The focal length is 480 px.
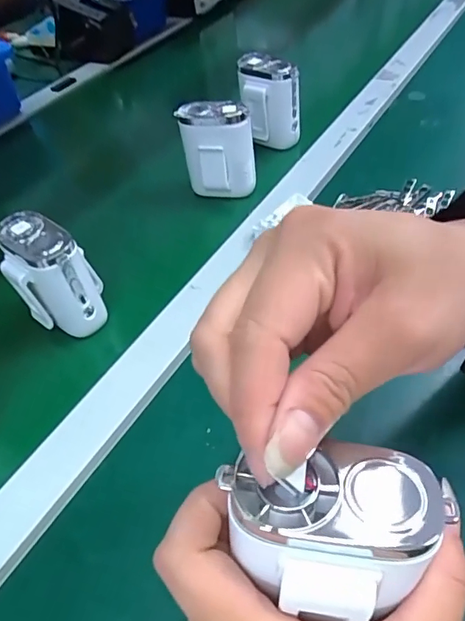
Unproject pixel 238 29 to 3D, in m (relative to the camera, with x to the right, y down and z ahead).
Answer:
(0.016, -0.577, 1.057)

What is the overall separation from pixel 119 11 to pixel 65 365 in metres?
0.63

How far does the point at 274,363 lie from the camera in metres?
0.14

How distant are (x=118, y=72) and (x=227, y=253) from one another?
56.9 centimetres

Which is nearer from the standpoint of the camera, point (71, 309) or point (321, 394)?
point (321, 394)

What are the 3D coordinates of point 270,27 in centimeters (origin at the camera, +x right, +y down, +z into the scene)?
(8.8, -62.1, 112.6)

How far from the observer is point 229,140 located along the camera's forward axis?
468 mm

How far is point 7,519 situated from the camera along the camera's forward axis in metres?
0.29

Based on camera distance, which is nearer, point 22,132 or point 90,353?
point 90,353

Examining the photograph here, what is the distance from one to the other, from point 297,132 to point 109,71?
1.444 feet

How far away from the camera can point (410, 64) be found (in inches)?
27.19

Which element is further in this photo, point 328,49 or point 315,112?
point 315,112

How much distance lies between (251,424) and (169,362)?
232mm

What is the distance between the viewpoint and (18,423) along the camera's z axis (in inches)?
14.35

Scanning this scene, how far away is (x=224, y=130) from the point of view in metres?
0.46

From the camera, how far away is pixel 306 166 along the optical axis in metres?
0.54

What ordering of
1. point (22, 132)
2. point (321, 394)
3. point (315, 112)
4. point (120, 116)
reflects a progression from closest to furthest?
point (321, 394) < point (22, 132) < point (120, 116) < point (315, 112)

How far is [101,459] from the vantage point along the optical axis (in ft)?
1.02

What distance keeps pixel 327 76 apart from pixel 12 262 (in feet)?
3.98

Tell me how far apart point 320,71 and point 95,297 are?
1.17m

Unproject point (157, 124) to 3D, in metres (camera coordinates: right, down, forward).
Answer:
(-0.134, -0.335, 0.920)

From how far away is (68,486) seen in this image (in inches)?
11.79

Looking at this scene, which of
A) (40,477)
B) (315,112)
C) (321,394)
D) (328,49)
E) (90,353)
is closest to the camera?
(321,394)
